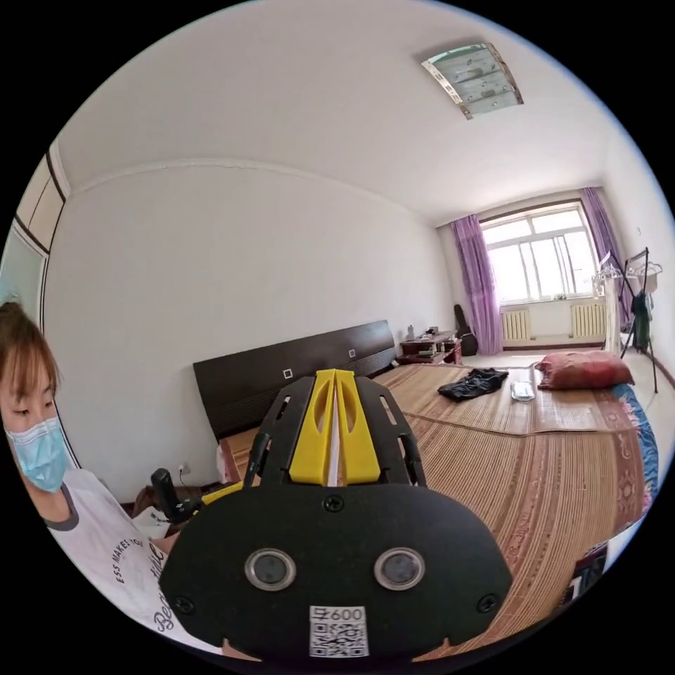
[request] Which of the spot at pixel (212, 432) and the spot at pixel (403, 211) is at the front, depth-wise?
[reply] spot at pixel (212, 432)
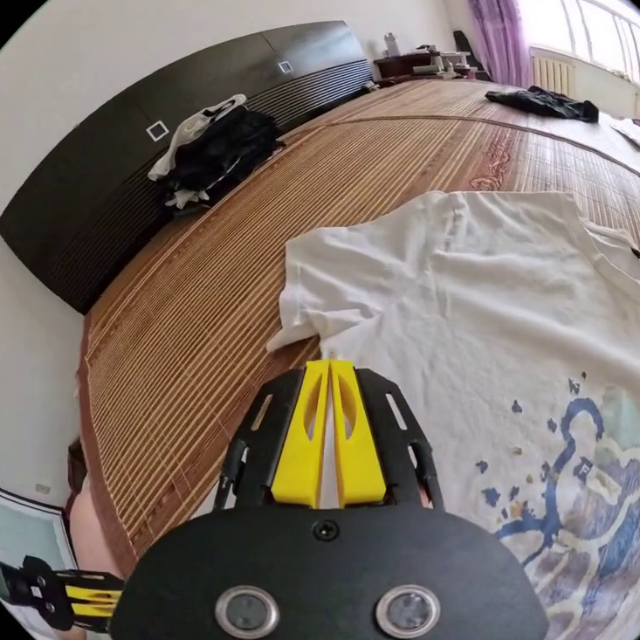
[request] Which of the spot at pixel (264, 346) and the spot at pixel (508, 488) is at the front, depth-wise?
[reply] spot at pixel (508, 488)
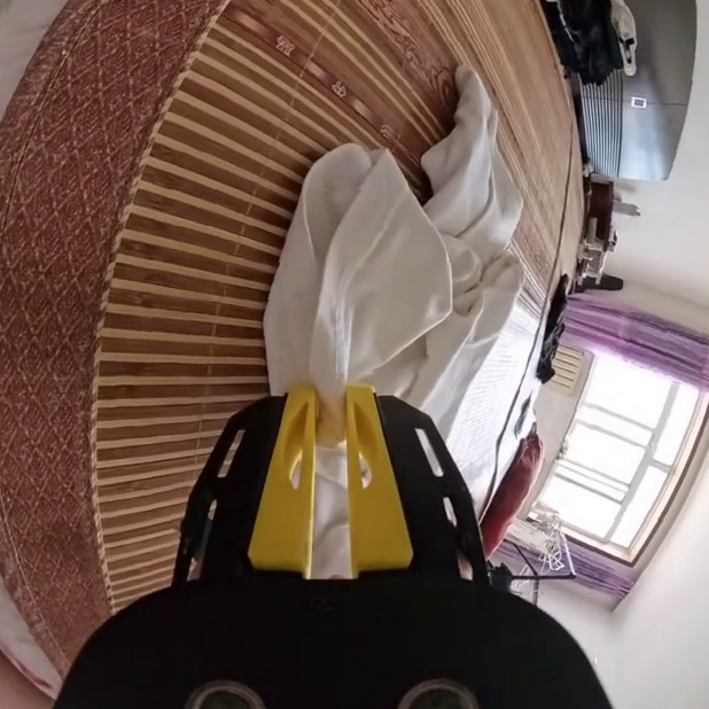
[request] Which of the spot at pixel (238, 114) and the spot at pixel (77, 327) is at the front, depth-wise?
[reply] spot at pixel (77, 327)
